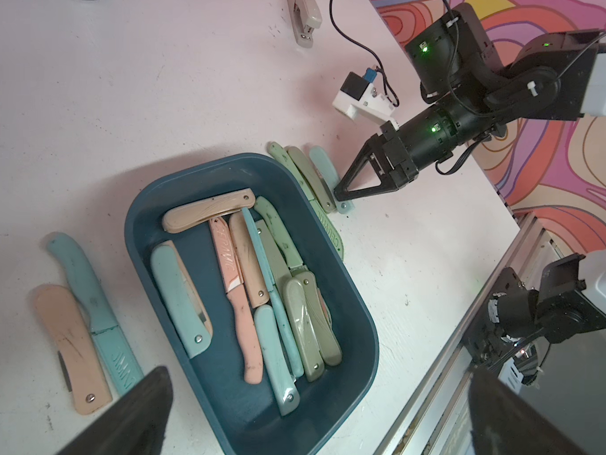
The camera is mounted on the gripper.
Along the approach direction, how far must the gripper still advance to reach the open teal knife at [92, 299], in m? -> 0.124m
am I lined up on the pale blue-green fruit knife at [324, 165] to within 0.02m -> No
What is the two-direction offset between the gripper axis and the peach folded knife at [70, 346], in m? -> Left: 0.186m / down: 0.098m
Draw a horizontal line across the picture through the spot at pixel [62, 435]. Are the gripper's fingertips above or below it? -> Above
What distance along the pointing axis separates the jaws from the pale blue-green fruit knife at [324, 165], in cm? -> 33.3cm
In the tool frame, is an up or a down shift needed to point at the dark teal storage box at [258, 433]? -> Down
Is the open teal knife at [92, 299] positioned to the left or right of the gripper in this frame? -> Left
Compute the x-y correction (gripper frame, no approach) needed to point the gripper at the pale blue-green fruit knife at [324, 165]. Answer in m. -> Right: 0.013m / down: 0.040m
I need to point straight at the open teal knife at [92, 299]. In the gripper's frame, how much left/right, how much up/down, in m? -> Left: 0.181m / down: 0.078m
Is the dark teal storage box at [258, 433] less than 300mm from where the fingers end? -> Yes
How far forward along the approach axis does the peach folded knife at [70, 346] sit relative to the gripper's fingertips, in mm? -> 98mm
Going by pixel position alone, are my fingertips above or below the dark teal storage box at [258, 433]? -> Above
